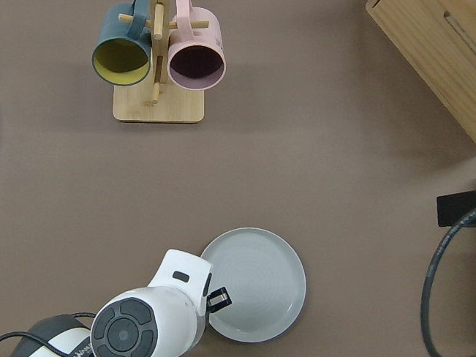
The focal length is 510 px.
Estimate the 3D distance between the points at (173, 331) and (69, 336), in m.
0.128
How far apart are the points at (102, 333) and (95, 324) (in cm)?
1.3
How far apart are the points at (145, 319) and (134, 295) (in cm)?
3.3
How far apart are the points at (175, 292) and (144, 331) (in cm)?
12.1
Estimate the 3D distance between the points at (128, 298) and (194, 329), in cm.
12.2
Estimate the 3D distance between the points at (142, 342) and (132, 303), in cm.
3.9
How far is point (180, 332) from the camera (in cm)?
54.8
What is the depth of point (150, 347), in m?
0.494
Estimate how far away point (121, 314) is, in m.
0.508
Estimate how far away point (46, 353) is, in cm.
55.6
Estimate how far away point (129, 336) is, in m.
0.499
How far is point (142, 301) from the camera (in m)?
0.517
